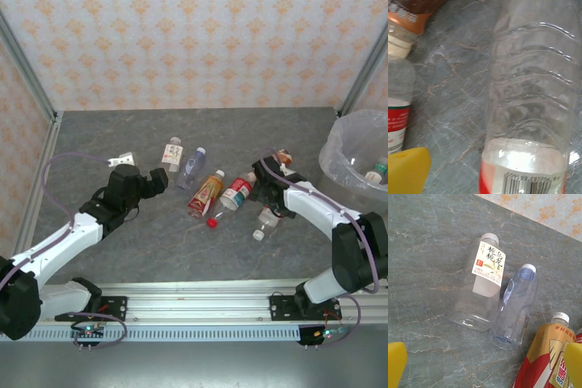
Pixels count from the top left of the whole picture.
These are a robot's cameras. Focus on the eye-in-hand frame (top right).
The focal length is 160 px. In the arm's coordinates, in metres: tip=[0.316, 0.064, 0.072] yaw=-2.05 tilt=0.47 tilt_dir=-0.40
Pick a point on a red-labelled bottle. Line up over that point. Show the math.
Red-labelled bottle: pixel (391, 117)
Going straight down, the gripper lands at: (508, 155)
Error right in the picture ≈ -0.085 m
Error up in the picture ≈ 0.020 m
Picture right, in the arm's axes = (cos(yaw), sin(yaw)) = (cos(-2.05), sin(-2.05)) = (-0.461, -0.887)
Picture up, in the arm's axes = (-sin(yaw), cos(yaw)) = (0.887, -0.461)
Move = error right × picture right + error up × picture up = -0.085 × (-0.461, -0.887) + 0.020 × (0.887, -0.461) = (0.057, 0.066) m
New position = tip + move = (0.316, 0.064) + (0.057, 0.066) = (0.373, 0.130) m
Distance to move = √(0.057² + 0.066²) = 0.087 m
Lined up already (within 0.02 m)? 0.087 ≥ 0.02, so no
